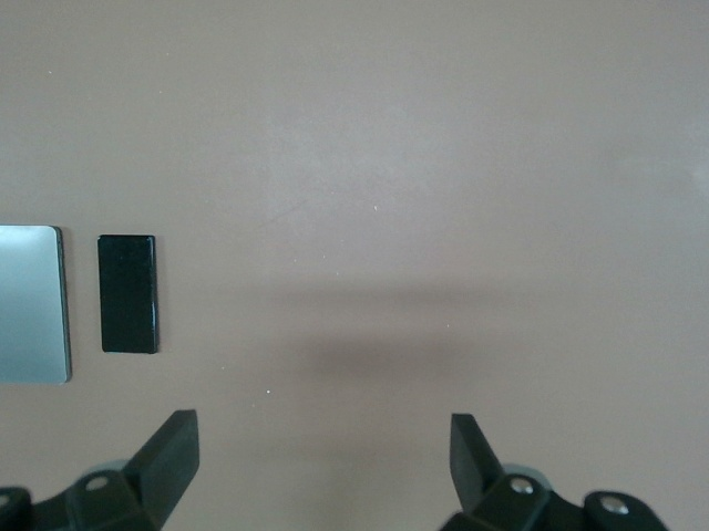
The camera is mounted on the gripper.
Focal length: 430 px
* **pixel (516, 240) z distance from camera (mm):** 550
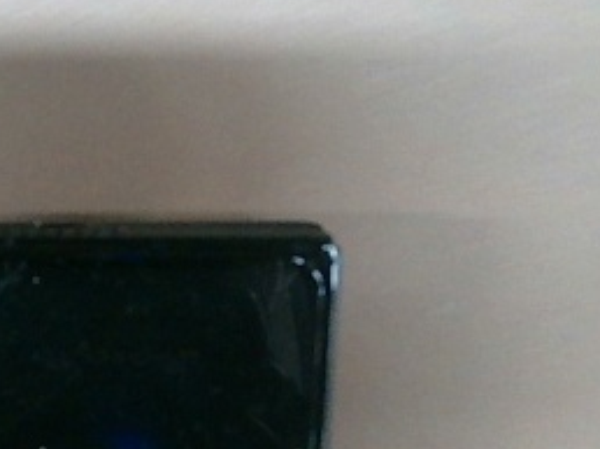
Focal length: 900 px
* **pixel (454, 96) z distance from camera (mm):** 142
